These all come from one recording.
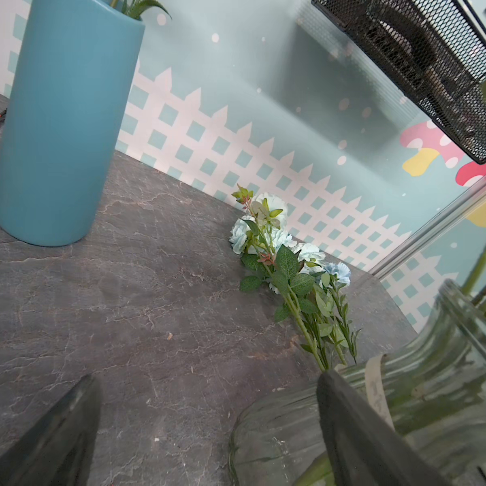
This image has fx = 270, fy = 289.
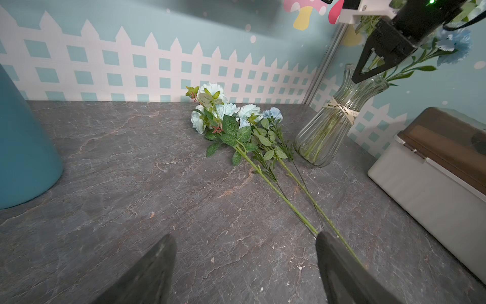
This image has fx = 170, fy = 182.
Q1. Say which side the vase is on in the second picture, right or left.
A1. Right

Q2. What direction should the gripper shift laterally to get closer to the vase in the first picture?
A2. Left

